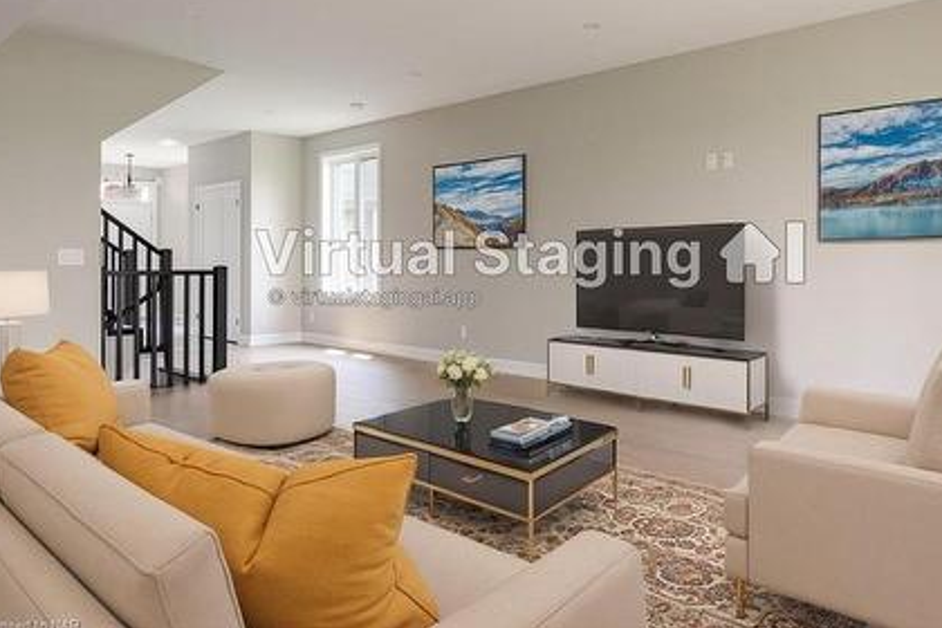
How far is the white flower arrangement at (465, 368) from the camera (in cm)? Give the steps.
Edges: (436, 370), (493, 370)
Actual size ≈ 25.5 cm
Size in pixels = 493 − 436 = 57 px
Focal length ≈ 610 px
Depth = focal length × actual size / size in pixels = 610 × 25.5 / 57 = 272.9 cm
